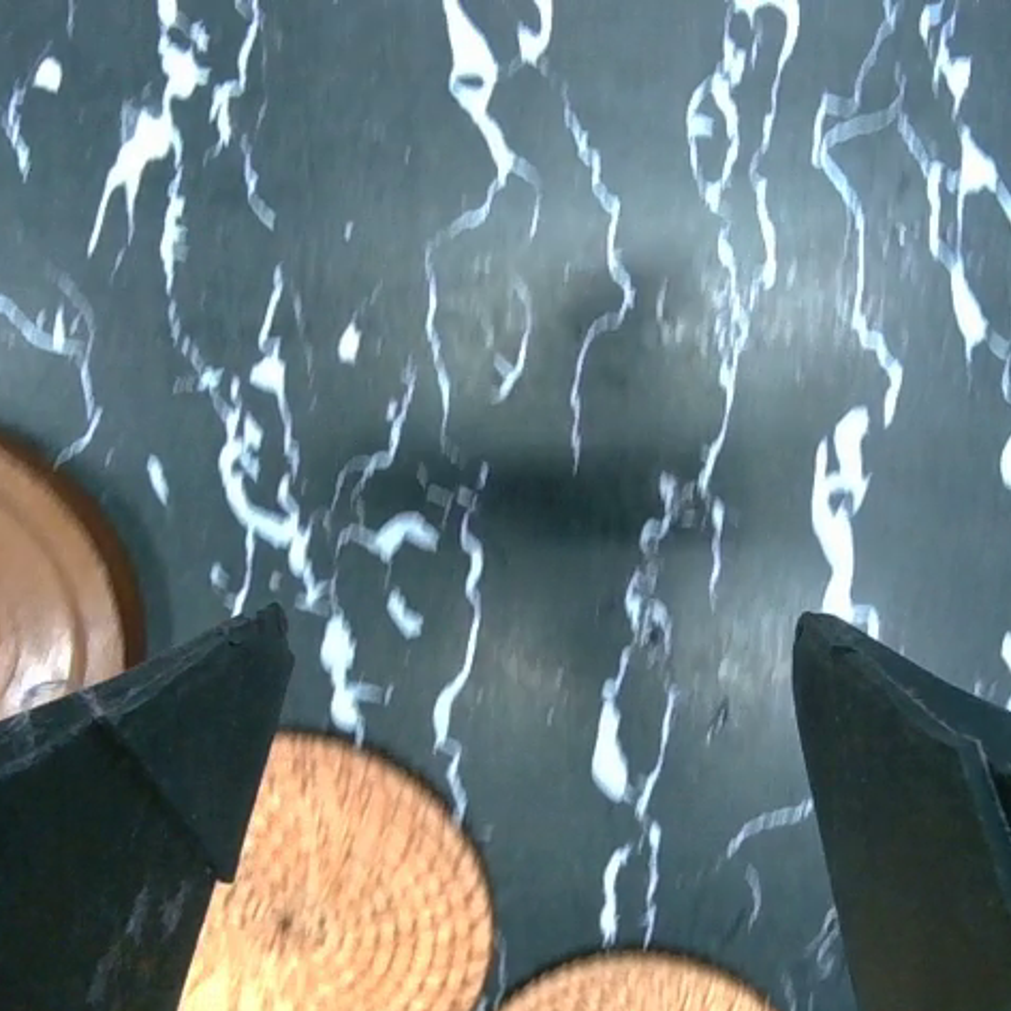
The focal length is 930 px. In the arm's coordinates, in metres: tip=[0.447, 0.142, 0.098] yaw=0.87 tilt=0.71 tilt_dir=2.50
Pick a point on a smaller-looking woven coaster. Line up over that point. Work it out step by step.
Smaller-looking woven coaster: at (670, 984)
Going straight down, the gripper lands at: (563, 540)
Gap right in the picture: about 0.027 m
Gap up in the picture: about -0.122 m
Picture right, in the arm's axes = (cos(yaw), sin(yaw)) = (cos(0.87), sin(0.87)) = (0.645, 0.764)
Picture up, in the arm's axes = (-sin(yaw), cos(yaw)) = (-0.764, 0.645)
Move = gap right * picture right + gap up * picture up = 0.027 * (0.645, 0.764) + (-0.122) * (-0.764, 0.645) = (0.111, -0.058) m
New position = tip + move = (0.447, 0.142) + (0.111, -0.058) = (0.558, 0.084) m
Distance to move = sqrt(0.111^2 + (-0.058)^2) = 0.125 m
Lined up before moving (within 0.02 m)? 0.125 >= 0.02, so no
